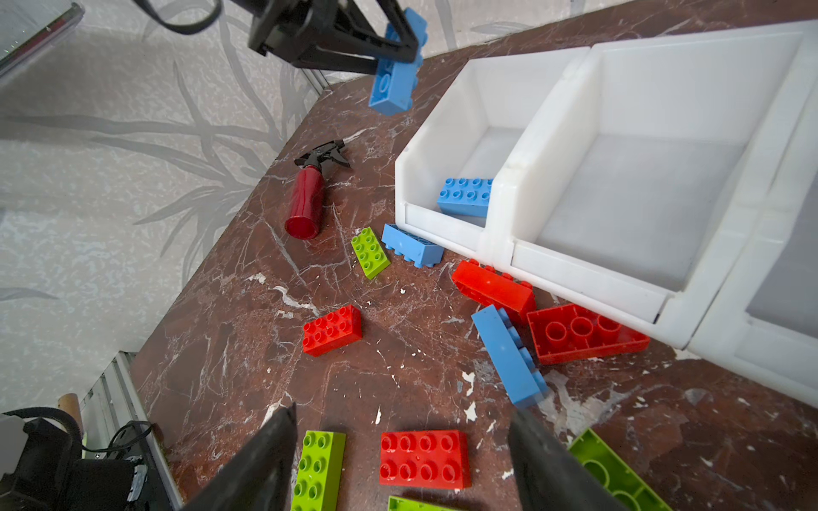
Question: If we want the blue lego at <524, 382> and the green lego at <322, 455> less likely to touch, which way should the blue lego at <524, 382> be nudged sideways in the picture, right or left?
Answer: right

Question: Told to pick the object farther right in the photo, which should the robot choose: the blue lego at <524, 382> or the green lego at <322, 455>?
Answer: the blue lego

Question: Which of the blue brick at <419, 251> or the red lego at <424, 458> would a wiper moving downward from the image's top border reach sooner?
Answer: the blue brick

